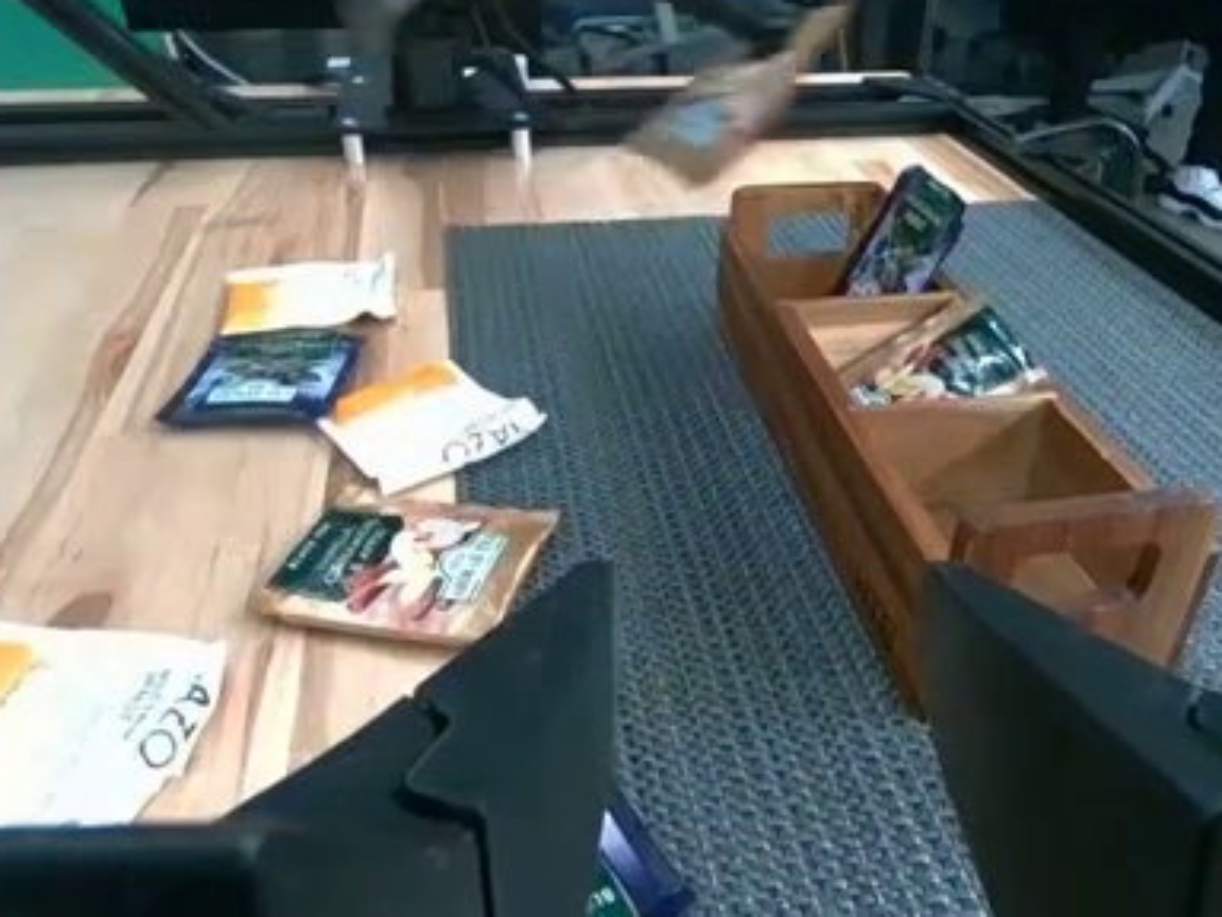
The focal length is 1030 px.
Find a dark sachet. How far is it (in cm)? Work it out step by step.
Pixel: (268, 377)
Edges: (189, 377), (348, 377)
Span in the image = 348 − 189 = 159 px
Actual span ≈ 6.4 cm
Depth = focal length × actual span ÷ span in the image = 1030 × 6.4 ÷ 159 = 41.5 cm
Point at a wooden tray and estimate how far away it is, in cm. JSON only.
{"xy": [1102, 549], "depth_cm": 25.9}
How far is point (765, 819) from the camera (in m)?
0.248
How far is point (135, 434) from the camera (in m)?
0.384
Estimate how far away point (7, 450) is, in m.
0.371
